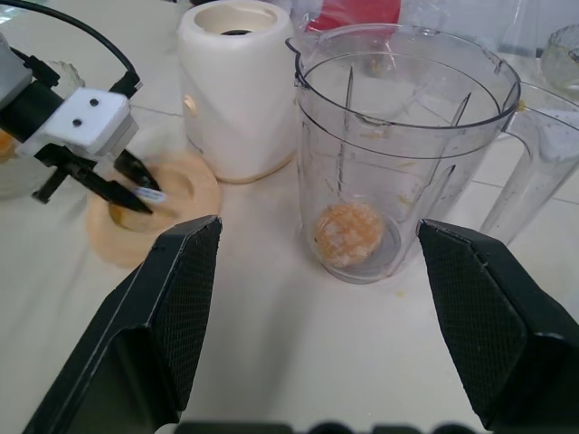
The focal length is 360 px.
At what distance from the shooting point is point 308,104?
194 mm

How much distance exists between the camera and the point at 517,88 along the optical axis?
0.195 meters

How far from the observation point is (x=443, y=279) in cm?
8.5

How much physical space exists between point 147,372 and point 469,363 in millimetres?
63

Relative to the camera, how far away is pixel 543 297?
0.198ft

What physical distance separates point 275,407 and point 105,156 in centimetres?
20.9

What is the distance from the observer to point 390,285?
0.307m

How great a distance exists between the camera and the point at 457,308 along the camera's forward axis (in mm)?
78

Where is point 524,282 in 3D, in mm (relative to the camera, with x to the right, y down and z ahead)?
(43, 12, 64)

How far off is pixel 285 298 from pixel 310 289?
2.3cm

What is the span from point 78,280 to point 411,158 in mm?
290

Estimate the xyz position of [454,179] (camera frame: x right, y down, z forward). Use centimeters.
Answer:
(8.9, -1.9, 18.9)

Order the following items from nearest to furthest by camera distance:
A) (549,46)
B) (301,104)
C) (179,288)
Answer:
(179,288) → (301,104) → (549,46)

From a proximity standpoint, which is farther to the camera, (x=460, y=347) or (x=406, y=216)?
(x=406, y=216)

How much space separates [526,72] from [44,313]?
27.02 inches

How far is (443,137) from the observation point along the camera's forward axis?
16.2 centimetres

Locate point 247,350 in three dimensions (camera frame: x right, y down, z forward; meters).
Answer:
(-0.029, 0.101, 0.267)

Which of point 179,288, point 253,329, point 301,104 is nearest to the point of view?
point 179,288

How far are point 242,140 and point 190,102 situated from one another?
6.0 cm

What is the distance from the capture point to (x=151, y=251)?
0.072 m

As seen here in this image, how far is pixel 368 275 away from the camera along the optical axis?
0.284m

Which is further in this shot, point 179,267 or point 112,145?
point 112,145

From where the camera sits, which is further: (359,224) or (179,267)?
(359,224)
